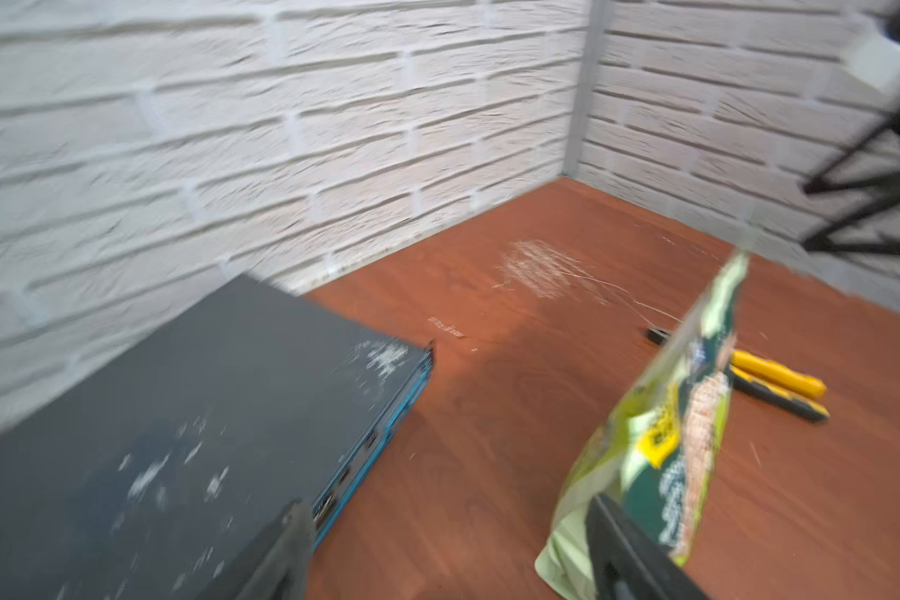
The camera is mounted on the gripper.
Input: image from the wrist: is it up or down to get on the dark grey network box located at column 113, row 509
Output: Down
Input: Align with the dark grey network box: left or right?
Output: Left
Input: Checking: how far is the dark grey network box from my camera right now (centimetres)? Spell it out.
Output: Twenty-seven centimetres
